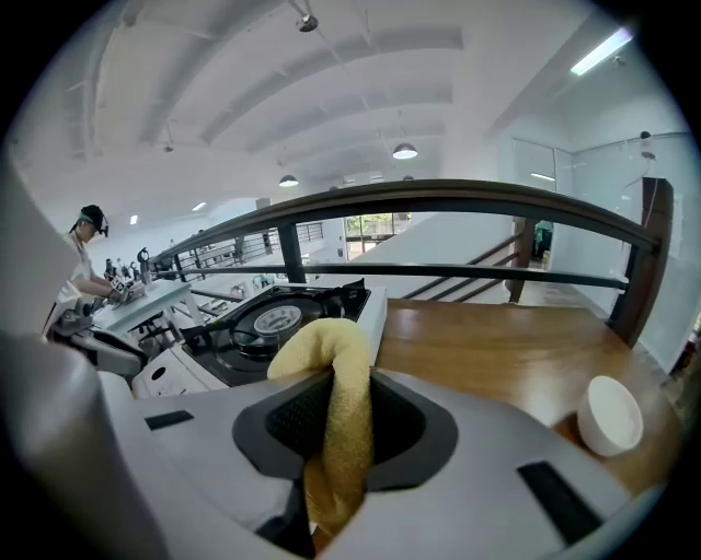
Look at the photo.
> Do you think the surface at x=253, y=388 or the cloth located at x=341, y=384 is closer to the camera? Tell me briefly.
The surface at x=253, y=388, it seems.
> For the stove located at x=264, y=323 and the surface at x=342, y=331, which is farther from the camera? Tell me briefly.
The stove located at x=264, y=323 sits farther back.
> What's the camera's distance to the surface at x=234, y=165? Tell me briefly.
Roughly 352.1 centimetres from the viewpoint.
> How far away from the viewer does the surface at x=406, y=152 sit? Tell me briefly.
I'd estimate 291.2 centimetres.
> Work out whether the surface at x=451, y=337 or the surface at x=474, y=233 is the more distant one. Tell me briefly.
The surface at x=474, y=233 is further.
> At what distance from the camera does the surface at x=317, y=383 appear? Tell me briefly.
The surface at x=317, y=383 sits about 8.2 centimetres away.
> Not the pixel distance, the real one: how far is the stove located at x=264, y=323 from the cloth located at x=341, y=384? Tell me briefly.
The distance is about 16.4 centimetres.
